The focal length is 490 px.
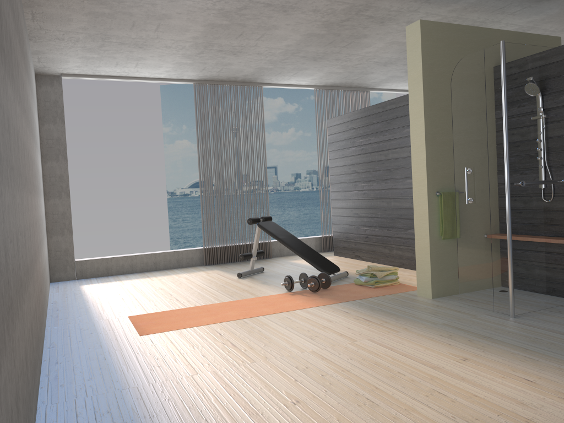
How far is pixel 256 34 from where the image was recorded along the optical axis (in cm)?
529

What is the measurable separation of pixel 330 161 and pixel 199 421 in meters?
5.78

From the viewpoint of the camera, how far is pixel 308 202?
121 feet

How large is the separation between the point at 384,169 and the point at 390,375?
4.06 metres

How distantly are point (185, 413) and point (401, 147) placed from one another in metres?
4.54

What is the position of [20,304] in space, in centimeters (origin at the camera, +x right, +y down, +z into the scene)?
(-107, 38, 199)

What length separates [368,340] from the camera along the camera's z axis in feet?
11.0

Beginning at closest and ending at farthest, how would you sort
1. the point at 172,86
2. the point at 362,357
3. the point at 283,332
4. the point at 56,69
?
the point at 362,357 → the point at 283,332 → the point at 56,69 → the point at 172,86

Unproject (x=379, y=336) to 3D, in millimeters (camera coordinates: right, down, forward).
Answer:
(682, 874, 3408)

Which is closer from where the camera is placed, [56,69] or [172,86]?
[56,69]

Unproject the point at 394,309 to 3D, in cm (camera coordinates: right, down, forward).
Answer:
(96, 83, 415)

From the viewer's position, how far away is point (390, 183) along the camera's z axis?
6.30 meters

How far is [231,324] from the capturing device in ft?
12.9

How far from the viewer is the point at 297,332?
3.62 meters

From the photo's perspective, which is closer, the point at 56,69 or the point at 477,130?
the point at 477,130

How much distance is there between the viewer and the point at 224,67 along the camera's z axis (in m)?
6.59

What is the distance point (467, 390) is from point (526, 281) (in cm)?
165

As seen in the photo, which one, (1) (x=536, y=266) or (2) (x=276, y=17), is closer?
(1) (x=536, y=266)

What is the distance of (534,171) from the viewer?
3.77 meters

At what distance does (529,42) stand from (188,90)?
3474 cm

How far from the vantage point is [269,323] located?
3.91 metres

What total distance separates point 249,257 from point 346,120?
99.6 inches

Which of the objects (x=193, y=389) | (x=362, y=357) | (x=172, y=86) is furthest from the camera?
(x=172, y=86)
